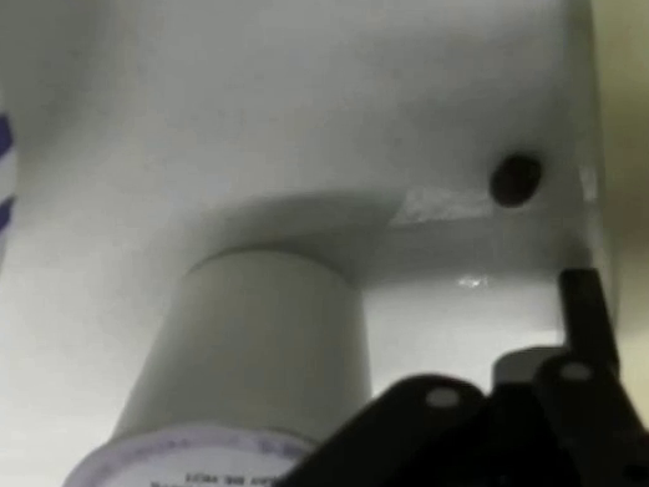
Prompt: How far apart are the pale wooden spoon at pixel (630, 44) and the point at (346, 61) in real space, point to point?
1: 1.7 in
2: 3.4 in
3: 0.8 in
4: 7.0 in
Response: 1: 1.7 in

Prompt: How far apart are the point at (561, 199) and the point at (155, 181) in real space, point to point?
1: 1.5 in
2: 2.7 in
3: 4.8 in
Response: 2: 2.7 in

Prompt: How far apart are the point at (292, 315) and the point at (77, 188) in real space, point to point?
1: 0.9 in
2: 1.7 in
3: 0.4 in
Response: 2: 1.7 in

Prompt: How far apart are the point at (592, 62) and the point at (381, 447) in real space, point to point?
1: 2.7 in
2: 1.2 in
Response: 1: 2.7 in

